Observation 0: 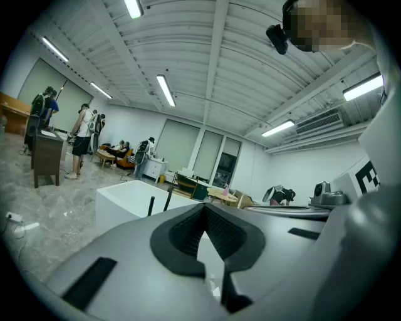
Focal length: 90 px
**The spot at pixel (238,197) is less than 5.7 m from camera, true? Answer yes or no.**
yes

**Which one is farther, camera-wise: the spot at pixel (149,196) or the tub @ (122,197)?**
the spot at pixel (149,196)

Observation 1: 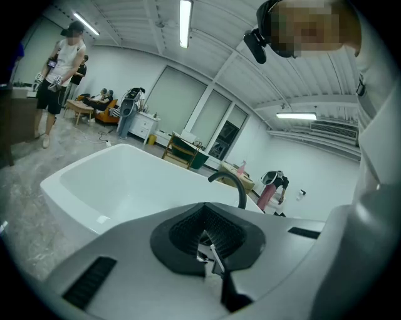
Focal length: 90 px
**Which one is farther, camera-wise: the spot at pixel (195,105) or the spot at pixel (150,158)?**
the spot at pixel (195,105)

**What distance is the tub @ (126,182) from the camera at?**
0.72 m

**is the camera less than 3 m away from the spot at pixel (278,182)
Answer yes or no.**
yes

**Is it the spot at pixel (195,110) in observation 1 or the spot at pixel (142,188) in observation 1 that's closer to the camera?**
the spot at pixel (142,188) in observation 1

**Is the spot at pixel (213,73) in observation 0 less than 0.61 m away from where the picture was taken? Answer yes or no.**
no

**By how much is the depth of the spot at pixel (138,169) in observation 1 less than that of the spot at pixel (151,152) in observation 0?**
2.29 m

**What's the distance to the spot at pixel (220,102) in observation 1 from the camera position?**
2.86 m

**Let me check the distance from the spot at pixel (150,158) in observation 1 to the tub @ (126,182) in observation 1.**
0.33 m

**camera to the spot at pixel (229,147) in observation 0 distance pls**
3.73 m

